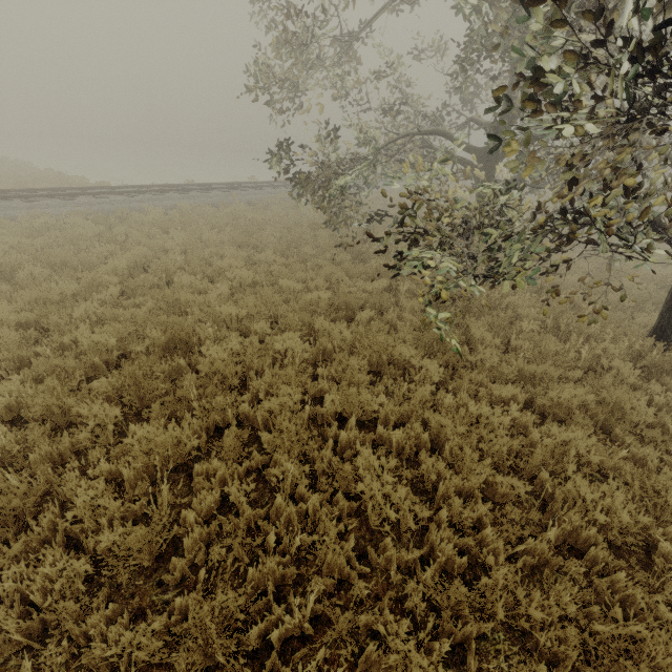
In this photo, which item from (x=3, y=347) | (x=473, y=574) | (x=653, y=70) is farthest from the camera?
(x=3, y=347)

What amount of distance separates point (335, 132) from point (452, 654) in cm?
1001

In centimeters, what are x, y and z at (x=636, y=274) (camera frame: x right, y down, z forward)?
(369, -75, 412)

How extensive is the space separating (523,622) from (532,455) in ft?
6.51

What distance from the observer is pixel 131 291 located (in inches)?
308

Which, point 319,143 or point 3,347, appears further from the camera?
point 319,143

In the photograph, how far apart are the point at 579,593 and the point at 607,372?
4.88 metres

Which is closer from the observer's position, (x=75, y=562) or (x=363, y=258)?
(x=75, y=562)

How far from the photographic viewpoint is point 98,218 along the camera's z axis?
39.8 ft

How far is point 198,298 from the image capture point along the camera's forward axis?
7168mm

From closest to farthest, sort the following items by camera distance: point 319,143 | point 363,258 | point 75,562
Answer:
1. point 75,562
2. point 319,143
3. point 363,258

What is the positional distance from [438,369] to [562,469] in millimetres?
2085

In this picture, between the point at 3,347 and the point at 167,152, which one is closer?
the point at 3,347

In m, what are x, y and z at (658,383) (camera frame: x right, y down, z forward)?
(5.78, 0.86, 6.02)

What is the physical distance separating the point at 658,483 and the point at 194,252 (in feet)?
36.7

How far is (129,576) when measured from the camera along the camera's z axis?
3.12 metres

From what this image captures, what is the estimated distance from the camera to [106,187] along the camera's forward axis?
53.3 feet

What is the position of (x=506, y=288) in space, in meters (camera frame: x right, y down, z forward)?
(2.06, -0.58, 4.06)

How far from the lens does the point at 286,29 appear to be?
746cm

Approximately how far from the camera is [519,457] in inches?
183

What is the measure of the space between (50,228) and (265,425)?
12.2 meters

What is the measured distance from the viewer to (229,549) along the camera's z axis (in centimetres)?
340
